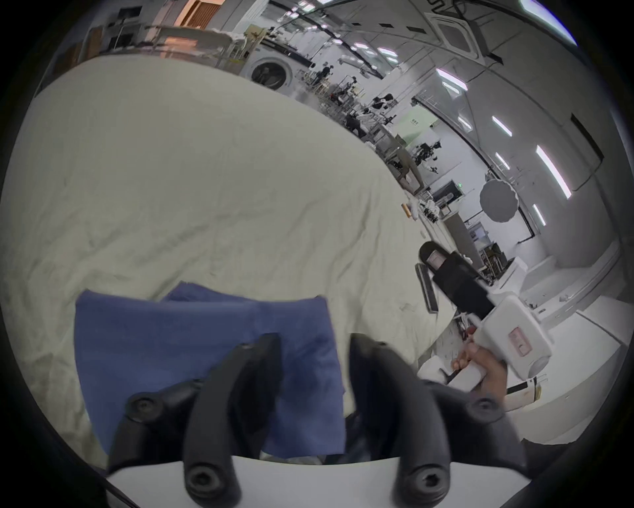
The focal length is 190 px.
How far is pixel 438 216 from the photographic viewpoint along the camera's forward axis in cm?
201.9

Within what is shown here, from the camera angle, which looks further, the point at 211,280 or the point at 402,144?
the point at 402,144

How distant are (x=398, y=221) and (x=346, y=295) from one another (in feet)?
1.532

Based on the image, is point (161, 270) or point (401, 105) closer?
point (161, 270)

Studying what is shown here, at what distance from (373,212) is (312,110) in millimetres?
717

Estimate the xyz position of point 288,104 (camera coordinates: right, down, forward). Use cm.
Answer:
(-12.7, -65.0, 63.4)

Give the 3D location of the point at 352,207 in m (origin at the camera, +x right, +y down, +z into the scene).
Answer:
(0.088, -0.118, 0.454)

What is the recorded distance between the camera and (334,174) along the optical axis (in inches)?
19.32

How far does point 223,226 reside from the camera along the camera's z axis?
211 millimetres

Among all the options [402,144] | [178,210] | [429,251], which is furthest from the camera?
[402,144]

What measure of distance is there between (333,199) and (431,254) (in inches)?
10.00

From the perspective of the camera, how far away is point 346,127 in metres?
4.255

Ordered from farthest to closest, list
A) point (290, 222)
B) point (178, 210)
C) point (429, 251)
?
point (290, 222), point (429, 251), point (178, 210)

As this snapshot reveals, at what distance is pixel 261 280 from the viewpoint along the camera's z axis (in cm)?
21.2

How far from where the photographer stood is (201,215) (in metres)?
0.198

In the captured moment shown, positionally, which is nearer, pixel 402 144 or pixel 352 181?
pixel 352 181

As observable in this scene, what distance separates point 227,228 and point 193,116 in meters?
0.294

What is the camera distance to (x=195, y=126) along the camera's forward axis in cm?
25.2

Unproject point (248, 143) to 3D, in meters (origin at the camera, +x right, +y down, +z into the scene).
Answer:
(-0.141, -0.227, 0.322)

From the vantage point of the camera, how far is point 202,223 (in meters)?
0.194

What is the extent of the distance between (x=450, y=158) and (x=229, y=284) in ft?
19.366

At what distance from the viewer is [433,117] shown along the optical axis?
3.656m

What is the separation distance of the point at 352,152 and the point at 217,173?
0.698 metres
